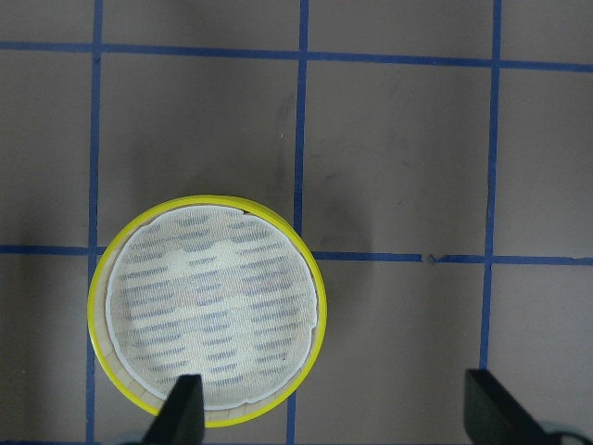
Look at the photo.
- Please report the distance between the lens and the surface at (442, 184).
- 0.531 metres
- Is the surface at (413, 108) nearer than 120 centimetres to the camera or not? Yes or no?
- yes
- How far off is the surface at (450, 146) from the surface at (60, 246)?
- 0.490 metres
